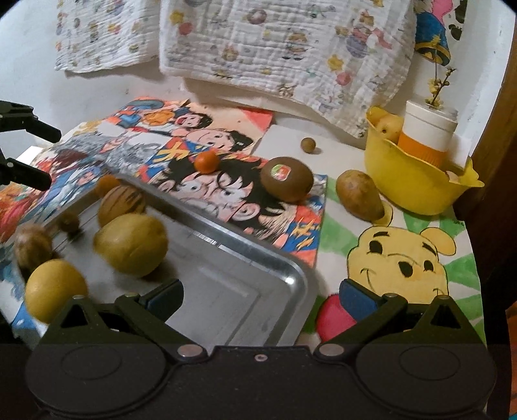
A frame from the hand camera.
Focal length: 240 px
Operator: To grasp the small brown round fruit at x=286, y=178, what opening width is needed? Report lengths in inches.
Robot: 2.5 inches
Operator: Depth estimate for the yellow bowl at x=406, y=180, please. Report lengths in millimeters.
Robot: 275 millimeters
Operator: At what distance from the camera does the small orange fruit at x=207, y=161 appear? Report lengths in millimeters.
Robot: 314 millimeters
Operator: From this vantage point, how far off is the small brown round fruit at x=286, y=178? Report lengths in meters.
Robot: 0.275 meters
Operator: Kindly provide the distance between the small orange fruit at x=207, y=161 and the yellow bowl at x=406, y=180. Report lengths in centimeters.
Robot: 26.9 centimeters
